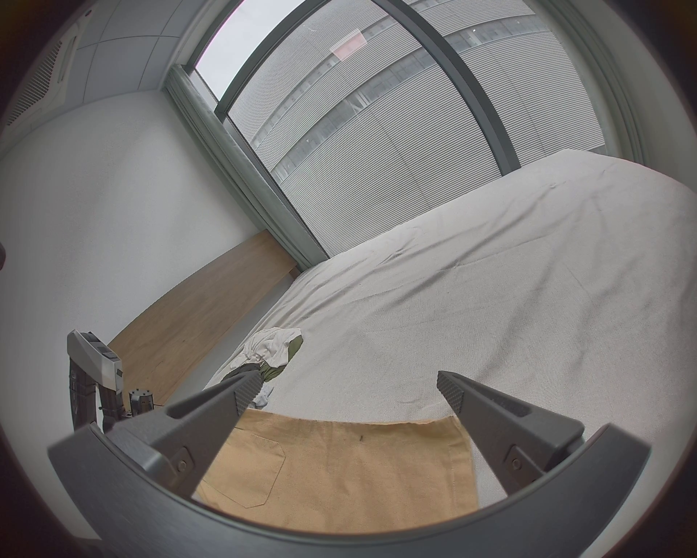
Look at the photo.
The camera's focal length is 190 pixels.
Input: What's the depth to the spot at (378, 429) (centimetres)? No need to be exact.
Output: ~20 centimeters
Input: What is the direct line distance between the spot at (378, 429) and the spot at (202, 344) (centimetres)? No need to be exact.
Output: ~103 centimeters
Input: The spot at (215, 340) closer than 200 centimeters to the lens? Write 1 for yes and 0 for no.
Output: 1
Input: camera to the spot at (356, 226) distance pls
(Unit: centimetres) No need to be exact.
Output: ~131 centimeters
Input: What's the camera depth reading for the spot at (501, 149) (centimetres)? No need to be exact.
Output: ~68 centimeters
